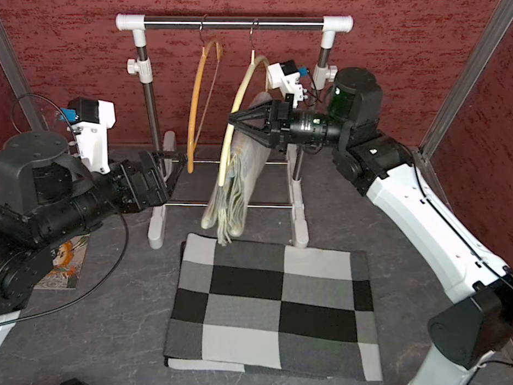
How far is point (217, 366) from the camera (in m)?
0.829
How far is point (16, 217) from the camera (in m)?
0.377
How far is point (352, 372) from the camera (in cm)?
81.3
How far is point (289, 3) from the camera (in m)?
0.906
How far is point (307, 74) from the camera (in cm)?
66.1
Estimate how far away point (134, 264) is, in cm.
98.4
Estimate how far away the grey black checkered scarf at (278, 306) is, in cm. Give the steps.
Edge pixels: (274, 370), (283, 243)
Physical span ~ 29.7 cm
Span in the image = sqrt((283 - 274)**2 + (370 - 243)**2) = 127 px
Focal length ~ 400 px
Distance from the camera = focal length * physical span / span in the image = 400 * 29.7 / 127 = 93.5 cm
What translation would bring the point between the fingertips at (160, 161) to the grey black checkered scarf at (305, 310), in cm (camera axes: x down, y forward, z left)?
31.9, 33.8, -27.6
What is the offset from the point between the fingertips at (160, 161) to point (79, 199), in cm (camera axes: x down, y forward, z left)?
4.8, -12.4, 7.0
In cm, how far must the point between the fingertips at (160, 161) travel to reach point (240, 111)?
17.5
